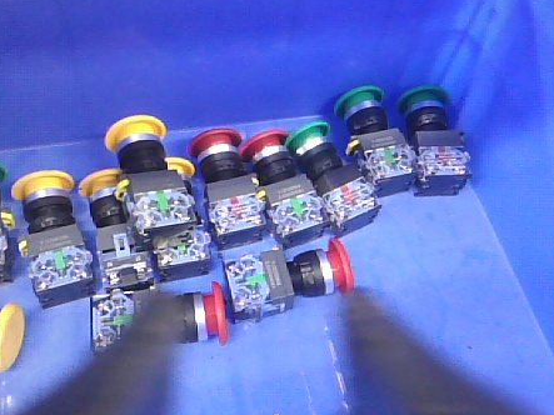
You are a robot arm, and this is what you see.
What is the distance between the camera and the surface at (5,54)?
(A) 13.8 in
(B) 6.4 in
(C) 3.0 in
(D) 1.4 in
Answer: A
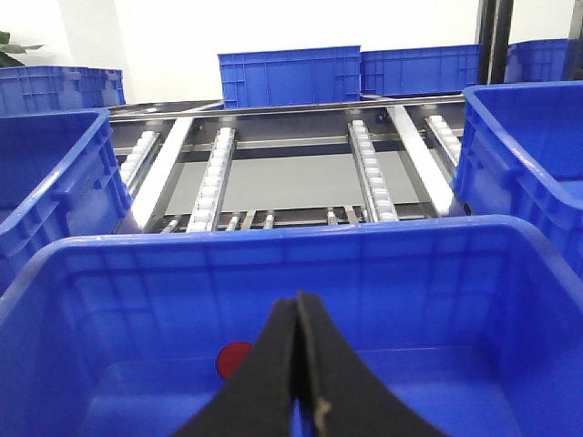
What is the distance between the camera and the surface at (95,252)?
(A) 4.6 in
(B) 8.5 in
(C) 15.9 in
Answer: C
